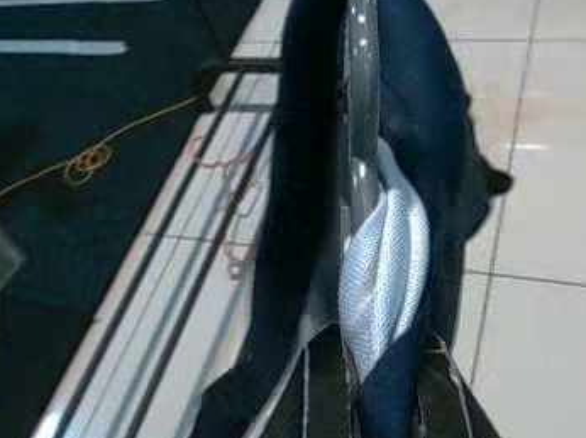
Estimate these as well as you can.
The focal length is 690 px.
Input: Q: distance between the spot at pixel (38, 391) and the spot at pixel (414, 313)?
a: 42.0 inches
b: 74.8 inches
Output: a
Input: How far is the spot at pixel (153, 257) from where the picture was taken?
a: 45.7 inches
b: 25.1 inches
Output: a
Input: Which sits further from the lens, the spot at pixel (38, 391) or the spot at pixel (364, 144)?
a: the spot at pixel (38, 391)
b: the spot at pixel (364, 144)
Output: a
